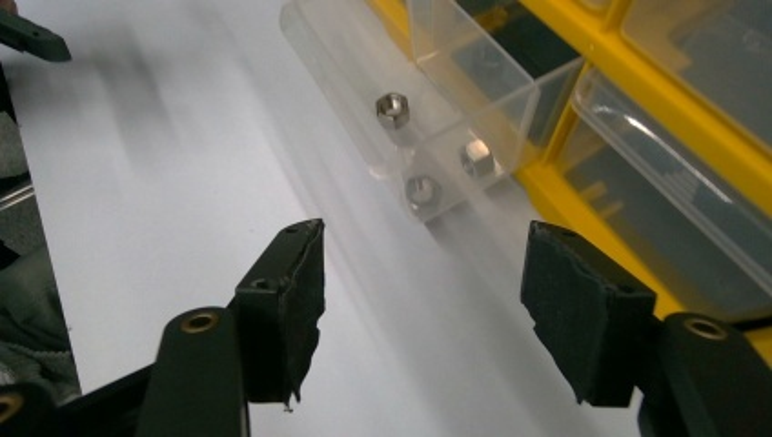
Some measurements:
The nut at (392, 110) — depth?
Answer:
around 257 millimeters
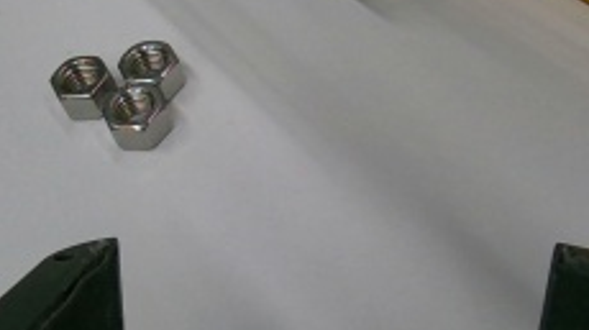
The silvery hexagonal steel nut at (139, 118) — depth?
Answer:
around 198 millimeters
